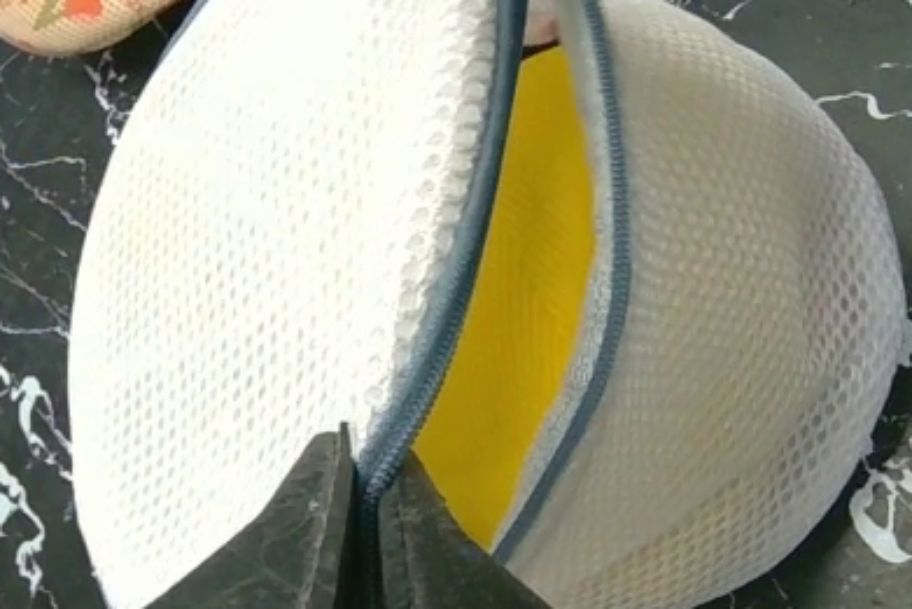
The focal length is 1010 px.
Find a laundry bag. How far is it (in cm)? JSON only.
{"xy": [532, 264], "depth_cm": 18.2}
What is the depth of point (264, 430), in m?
0.165
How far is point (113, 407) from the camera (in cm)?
20.3
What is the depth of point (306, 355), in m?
0.160
